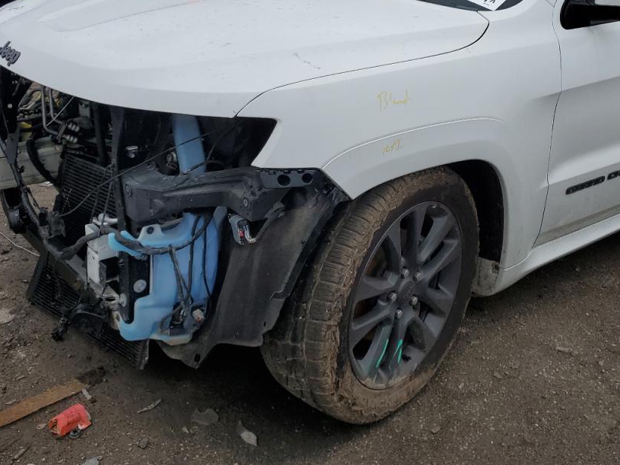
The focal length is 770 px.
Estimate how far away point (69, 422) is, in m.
2.43
